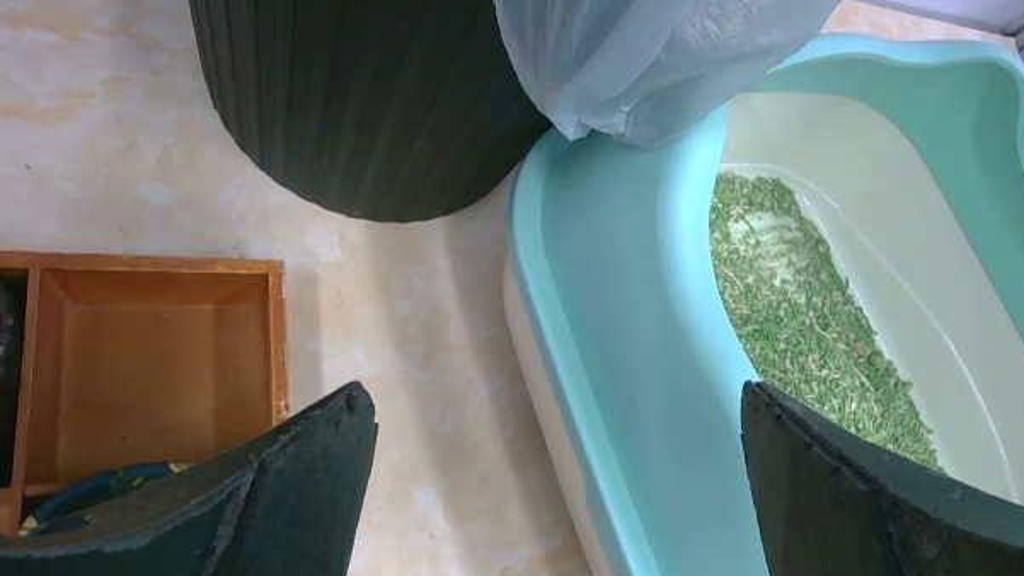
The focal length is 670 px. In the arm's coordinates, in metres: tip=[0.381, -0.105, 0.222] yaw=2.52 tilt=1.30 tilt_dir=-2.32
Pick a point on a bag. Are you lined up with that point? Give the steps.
Bag: pixel (641, 14)
Where the gripper would land if it went straight down: (397, 506)
Gap right in the picture ≈ 0.011 m
Gap up in the picture ≈ 0.091 m
Picture right, in the arm's axes = (cos(yaw), sin(yaw)) = (cos(2.52), sin(2.52)) = (-0.813, 0.582)
Picture up, in the arm's axes = (-sin(yaw), cos(yaw)) = (-0.582, -0.813)
Move = gap right * picture right + gap up * picture up = 0.011 * (-0.813, 0.582) + 0.091 * (-0.582, -0.813) = (-0.062, -0.068) m
New position = tip + move = (0.381, -0.105) + (-0.062, -0.068) = (0.319, -0.173) m
Length of the move = sqrt((-0.062)^2 + (-0.068)^2) = 0.092 m
Lined up (within 0.02 m)? 0.092 >= 0.02, so no
